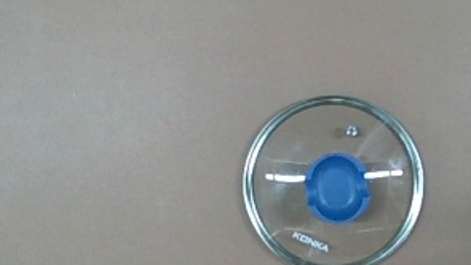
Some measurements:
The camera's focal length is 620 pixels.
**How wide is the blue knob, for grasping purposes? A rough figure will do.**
My estimate is 0.06 m.

